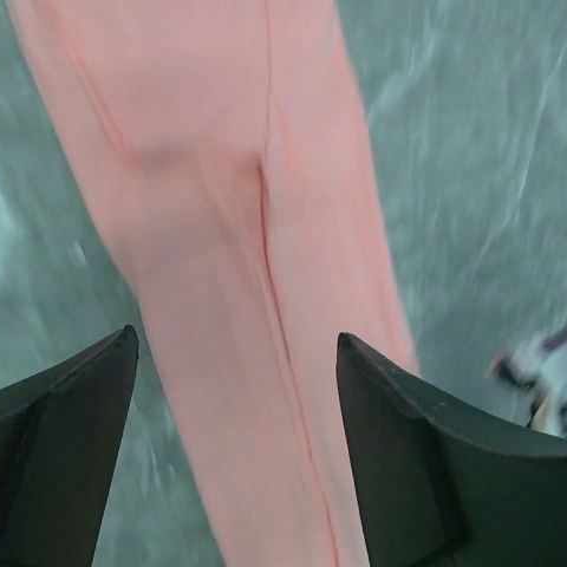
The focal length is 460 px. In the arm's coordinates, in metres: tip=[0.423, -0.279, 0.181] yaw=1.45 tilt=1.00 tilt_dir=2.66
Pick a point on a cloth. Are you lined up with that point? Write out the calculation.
Cloth: pixel (209, 118)
Where the gripper would land if lowered vertically: (123, 318)
Gap right in the image ≈ 0.054 m
Gap up in the image ≈ 0.136 m
Image right, in the arm's axes = (cos(yaw), sin(yaw)) = (cos(1.45), sin(1.45)) = (0.121, 0.993)
Image up, in the arm's axes = (-sin(yaw), cos(yaw)) = (-0.993, 0.121)
Move = gap right × image right + gap up × image up = 0.054 × (0.121, 0.993) + 0.136 × (-0.993, 0.121) = (-0.129, 0.070) m
Target = tip + move = (0.423, -0.279) + (-0.129, 0.070) = (0.294, -0.209) m
Length of the move = √((-0.129)² + 0.070²) = 0.147 m
Lined up (within 0.02 m)? 0.147 ≥ 0.02, so no
